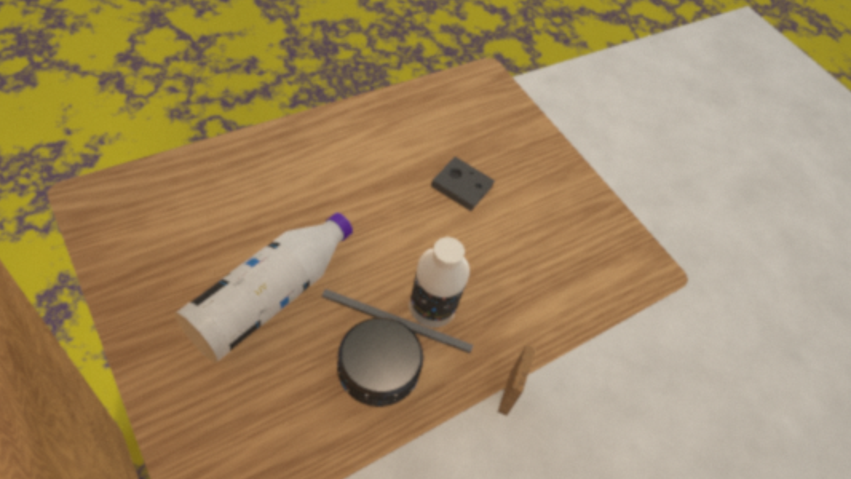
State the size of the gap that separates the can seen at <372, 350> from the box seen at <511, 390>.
0.09 m
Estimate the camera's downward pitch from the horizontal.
54°
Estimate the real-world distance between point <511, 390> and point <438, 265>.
0.14 m
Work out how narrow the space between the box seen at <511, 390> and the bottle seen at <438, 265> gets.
0.08 m
